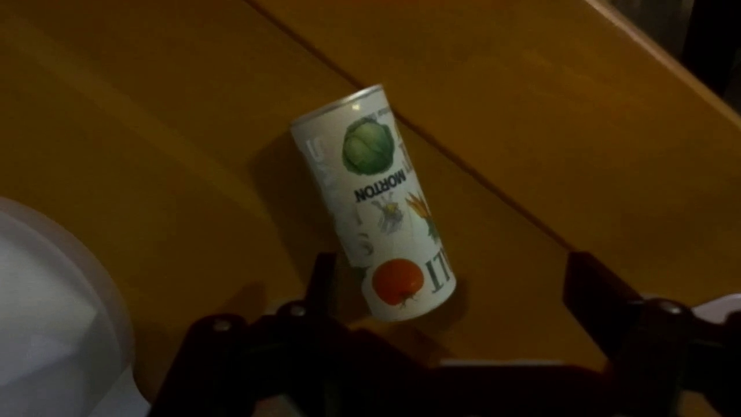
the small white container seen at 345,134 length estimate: 8.7 cm
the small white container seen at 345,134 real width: 3.6 cm
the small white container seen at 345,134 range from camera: 14.8 cm
